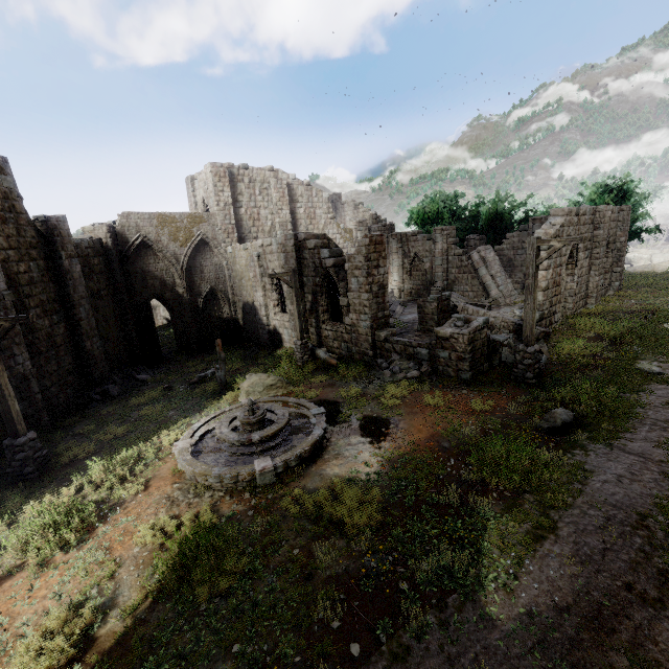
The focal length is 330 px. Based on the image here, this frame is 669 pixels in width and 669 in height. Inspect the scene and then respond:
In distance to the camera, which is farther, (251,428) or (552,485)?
(251,428)

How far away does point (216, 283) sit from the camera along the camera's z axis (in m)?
25.9

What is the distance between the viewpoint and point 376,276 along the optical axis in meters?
14.9

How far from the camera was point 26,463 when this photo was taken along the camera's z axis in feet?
31.7

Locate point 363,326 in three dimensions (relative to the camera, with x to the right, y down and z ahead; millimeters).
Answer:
(1322, -361, 15383)

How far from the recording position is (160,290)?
2300cm

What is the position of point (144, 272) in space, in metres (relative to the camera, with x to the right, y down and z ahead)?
(-12.58, -4.13, 22.19)

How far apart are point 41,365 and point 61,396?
1747 millimetres

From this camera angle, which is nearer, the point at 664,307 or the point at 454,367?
the point at 454,367

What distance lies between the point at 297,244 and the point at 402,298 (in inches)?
626

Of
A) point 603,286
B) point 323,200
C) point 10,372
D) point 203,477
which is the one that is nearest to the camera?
point 203,477

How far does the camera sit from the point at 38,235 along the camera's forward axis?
1467cm

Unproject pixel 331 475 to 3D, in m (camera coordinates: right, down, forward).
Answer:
(-0.06, 3.32, 7.90)

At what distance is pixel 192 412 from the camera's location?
12922 mm

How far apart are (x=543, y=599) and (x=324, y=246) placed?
1579cm

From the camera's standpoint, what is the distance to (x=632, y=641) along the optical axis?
13.7 ft

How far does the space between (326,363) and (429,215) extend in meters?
34.7

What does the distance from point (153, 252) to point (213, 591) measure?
22.1 m

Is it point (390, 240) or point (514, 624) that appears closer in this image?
point (514, 624)

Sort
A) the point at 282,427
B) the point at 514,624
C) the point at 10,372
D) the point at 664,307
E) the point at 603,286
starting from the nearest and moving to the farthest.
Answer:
the point at 514,624, the point at 282,427, the point at 10,372, the point at 664,307, the point at 603,286

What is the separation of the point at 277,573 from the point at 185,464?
3.89 metres

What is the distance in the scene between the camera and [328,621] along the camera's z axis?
4809mm

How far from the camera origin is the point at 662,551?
5.18 m
